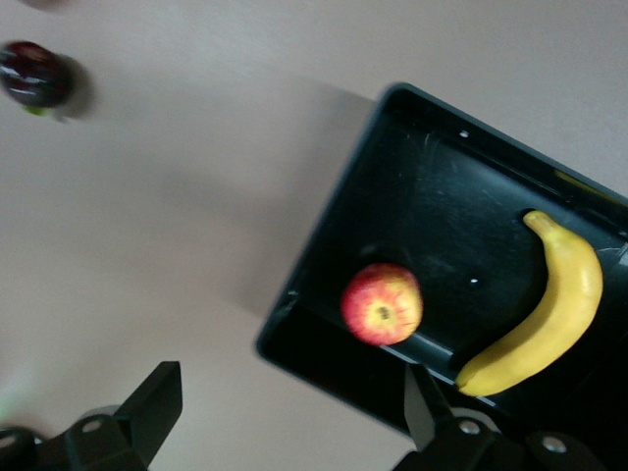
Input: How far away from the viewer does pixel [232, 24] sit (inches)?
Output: About 13.7in.
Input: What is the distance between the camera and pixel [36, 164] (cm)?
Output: About 42.4cm.
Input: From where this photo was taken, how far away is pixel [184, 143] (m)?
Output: About 0.388m.
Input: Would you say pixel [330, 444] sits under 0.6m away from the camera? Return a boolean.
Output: True
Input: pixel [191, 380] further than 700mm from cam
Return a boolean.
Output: False
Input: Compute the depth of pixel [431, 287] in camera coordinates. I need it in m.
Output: About 0.386m.
